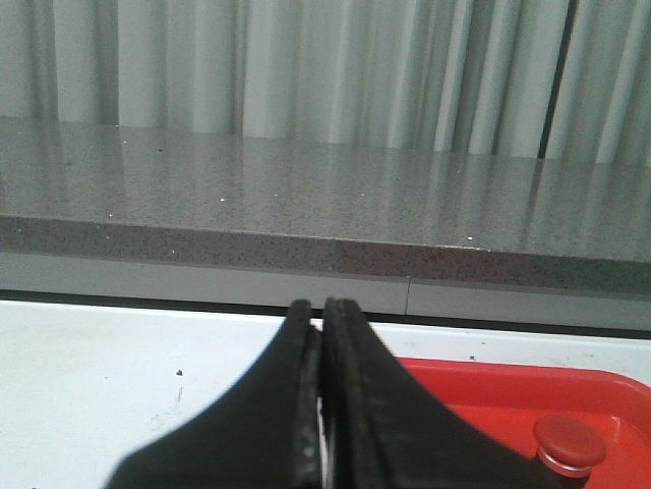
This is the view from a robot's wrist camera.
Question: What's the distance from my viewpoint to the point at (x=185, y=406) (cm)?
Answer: 40.1 centimeters

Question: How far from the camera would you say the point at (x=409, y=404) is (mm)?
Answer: 74 millimeters

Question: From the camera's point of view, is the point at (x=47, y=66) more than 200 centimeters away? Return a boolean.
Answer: False

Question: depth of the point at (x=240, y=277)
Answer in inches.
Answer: 21.5 inches

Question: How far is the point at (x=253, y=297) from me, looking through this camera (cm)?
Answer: 55.7 centimeters

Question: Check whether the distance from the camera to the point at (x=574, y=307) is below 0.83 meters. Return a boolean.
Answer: True

